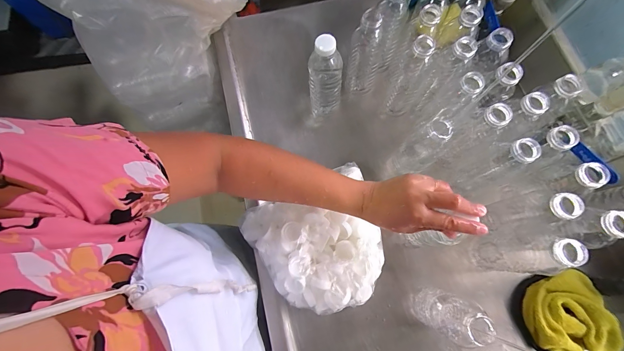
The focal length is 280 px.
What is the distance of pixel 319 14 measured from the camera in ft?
2.124

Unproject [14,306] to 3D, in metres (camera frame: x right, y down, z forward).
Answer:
(-0.163, 0.072, 0.155)

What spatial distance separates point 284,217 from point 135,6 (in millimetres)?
393

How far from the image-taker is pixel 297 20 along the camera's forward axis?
65.3 centimetres

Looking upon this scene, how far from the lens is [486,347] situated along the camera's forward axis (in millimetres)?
455

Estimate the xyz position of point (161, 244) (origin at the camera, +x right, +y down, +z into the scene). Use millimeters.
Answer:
(-137, 63, 257)

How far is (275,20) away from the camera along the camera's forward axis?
0.647 m

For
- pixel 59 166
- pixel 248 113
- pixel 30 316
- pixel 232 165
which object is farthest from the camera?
pixel 248 113

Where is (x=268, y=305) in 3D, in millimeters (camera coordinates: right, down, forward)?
(-73, 220, 478)

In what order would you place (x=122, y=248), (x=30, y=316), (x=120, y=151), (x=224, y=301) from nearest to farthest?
(x=30, y=316), (x=122, y=248), (x=120, y=151), (x=224, y=301)

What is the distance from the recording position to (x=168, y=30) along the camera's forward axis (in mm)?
480

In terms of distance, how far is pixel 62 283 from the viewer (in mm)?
177

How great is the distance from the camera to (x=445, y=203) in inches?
12.48

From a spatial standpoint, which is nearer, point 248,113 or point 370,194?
point 370,194

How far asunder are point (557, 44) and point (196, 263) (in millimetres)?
723

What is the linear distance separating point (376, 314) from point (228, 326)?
262mm

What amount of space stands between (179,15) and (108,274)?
16.66 inches

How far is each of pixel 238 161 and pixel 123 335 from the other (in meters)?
0.208

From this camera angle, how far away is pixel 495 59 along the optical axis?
445mm

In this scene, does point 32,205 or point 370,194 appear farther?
point 370,194

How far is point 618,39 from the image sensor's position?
48.8 centimetres

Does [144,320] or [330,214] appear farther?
[330,214]

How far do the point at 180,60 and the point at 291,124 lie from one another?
0.790ft
